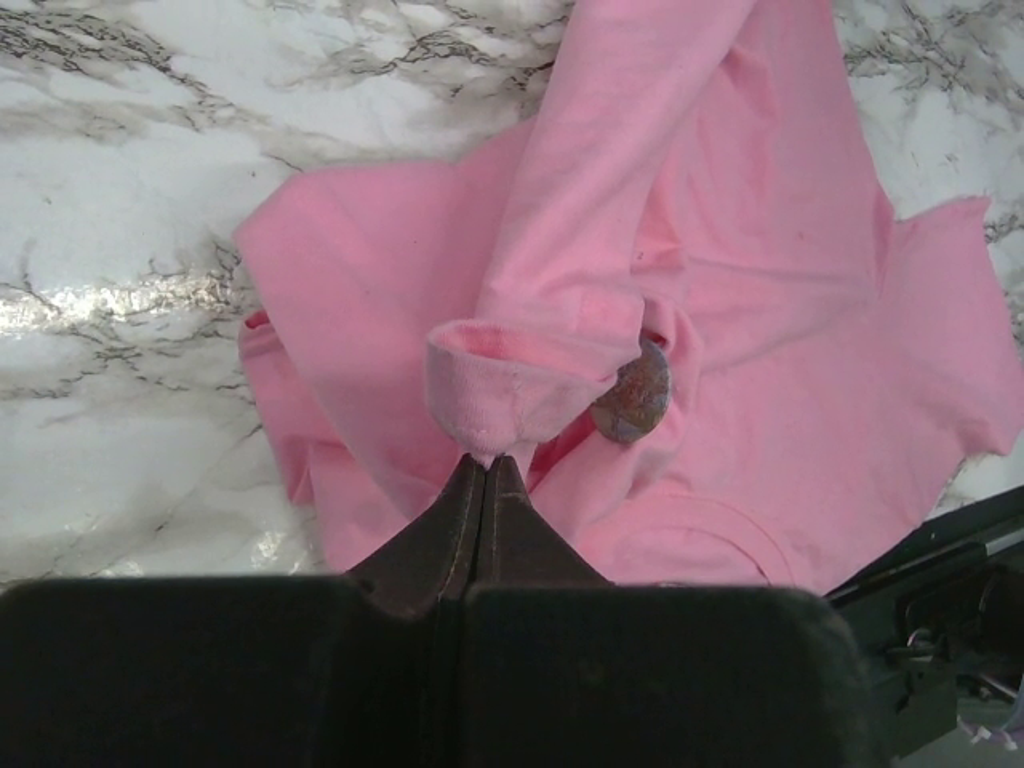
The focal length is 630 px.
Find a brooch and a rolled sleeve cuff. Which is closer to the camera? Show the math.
Brooch: at (632, 396), depth ≈ 24.5 cm
Rolled sleeve cuff: at (520, 376), depth ≈ 13.8 cm
Depths: 13.8 < 24.5
Closer: rolled sleeve cuff
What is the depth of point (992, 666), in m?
0.45
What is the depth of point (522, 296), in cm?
19.8
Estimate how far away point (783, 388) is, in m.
0.38
